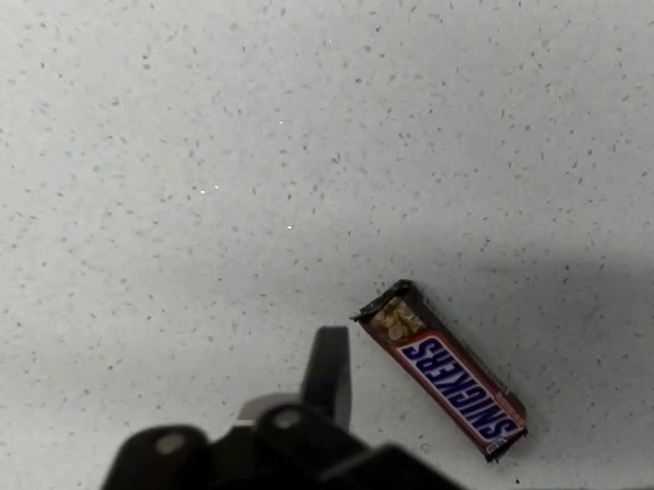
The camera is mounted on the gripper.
Question: What would the candy bar @ x=447, y=373 measure tip to tip?
Answer: About 110 millimetres.

Question: How wide is the candy bar @ x=447, y=373, so I know how far to open the claw?
Answer: Close to 31 millimetres.

Question: Can you tell how far the candy bar @ x=447, y=373 is from the camera?
Answer: Depth: 344 millimetres.

